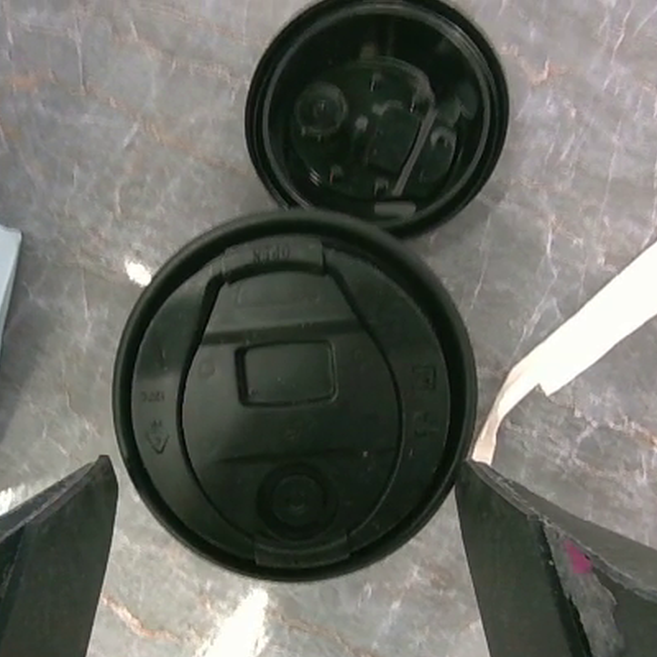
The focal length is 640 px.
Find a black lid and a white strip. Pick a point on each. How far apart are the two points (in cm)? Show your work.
Black lid: pixel (294, 373), depth ~ 14.5 cm
White strip: pixel (598, 327), depth ~ 24.0 cm
Offset in the image plane ~ 11.6 cm
Depth offset = 24.0 - 14.5 = 9.5 cm
Straight-line distance = sqrt(offset in the image plane**2 + depth offset**2) = sqrt(11.6**2 + 9.5**2) = 15.0 cm
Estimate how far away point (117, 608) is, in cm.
25.3
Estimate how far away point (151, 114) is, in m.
0.25
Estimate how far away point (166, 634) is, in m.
0.25
